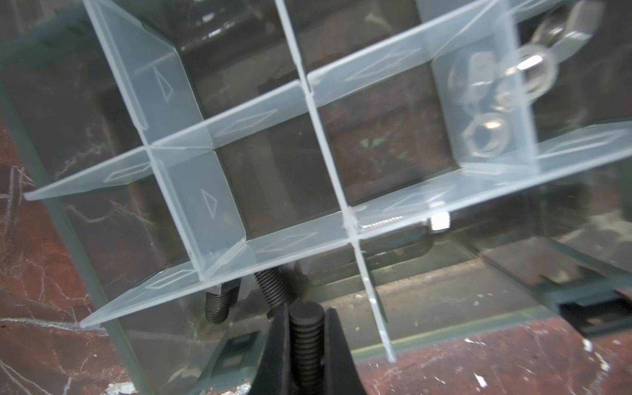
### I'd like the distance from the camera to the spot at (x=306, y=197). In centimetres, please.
15.2

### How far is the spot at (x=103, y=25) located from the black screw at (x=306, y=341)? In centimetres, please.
14.3

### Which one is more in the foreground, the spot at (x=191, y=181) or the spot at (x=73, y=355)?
spot at (x=191, y=181)

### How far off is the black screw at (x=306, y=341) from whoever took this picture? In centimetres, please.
8.1

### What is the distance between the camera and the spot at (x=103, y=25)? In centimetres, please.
9.1

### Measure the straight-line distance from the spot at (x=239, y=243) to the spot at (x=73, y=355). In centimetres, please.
20.0

